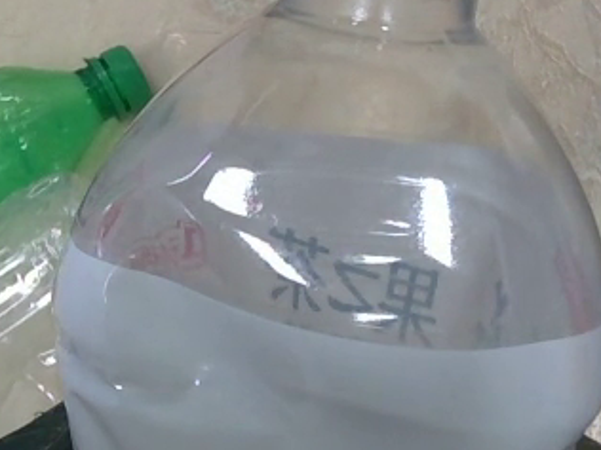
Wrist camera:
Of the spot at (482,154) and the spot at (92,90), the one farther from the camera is the spot at (92,90).
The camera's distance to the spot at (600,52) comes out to 33.7 centimeters.
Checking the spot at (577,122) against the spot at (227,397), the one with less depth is the spot at (227,397).
